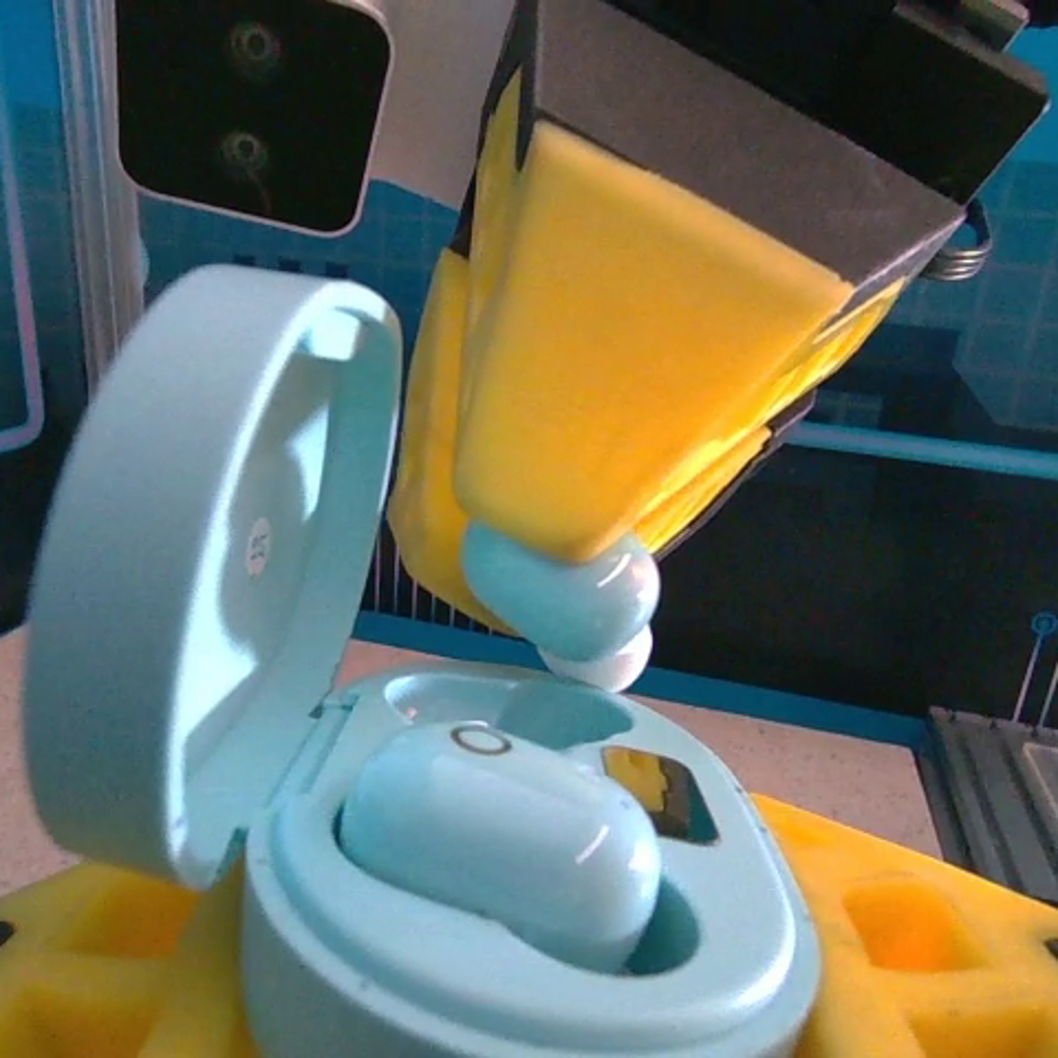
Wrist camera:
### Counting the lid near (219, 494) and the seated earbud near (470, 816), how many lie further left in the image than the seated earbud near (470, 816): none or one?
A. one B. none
A

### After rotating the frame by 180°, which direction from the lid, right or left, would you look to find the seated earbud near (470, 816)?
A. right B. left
B

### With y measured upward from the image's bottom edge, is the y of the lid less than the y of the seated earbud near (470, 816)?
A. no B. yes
A

